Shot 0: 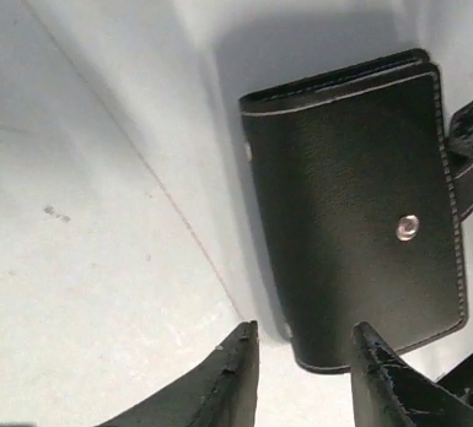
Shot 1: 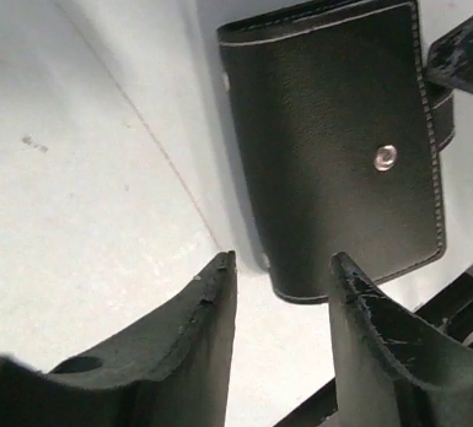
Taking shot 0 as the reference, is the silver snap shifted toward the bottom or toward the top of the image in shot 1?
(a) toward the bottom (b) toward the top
(b) toward the top
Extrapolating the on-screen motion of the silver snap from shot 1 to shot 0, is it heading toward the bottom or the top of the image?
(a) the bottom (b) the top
(a) the bottom
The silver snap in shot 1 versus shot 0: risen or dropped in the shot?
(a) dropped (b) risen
(b) risen
